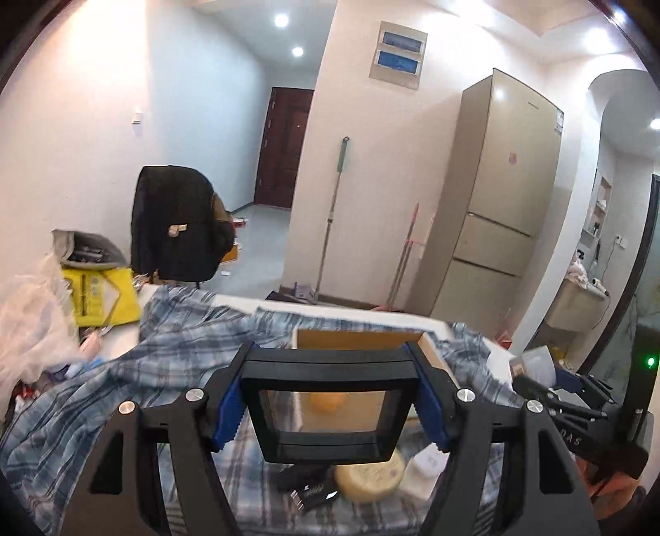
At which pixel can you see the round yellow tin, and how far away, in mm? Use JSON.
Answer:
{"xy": [369, 474], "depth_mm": 197}

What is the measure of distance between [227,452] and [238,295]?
66.58 inches

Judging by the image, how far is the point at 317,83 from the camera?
1.263m

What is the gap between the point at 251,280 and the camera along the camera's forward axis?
2.039 m

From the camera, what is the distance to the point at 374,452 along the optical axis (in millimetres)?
112

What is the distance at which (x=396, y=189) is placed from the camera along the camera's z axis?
4.995 feet

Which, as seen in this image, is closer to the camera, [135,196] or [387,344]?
[387,344]

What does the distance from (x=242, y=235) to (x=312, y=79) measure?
9.385 ft

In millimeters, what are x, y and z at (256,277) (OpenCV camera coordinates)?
(-626, -6, 2101)

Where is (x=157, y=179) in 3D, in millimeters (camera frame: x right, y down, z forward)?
(-927, -528, 1051)

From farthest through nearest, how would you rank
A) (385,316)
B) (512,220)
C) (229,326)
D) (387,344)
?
1. (512,220)
2. (385,316)
3. (387,344)
4. (229,326)

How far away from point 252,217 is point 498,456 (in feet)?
12.537

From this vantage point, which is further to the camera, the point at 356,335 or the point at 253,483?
the point at 356,335

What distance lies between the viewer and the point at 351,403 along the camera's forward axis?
327 millimetres

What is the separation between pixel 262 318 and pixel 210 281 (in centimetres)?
166.0

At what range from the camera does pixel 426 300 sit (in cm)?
147.2

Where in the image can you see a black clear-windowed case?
(325, 412)

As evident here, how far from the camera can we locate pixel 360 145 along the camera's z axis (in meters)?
1.428

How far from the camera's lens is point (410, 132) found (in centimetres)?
135.6
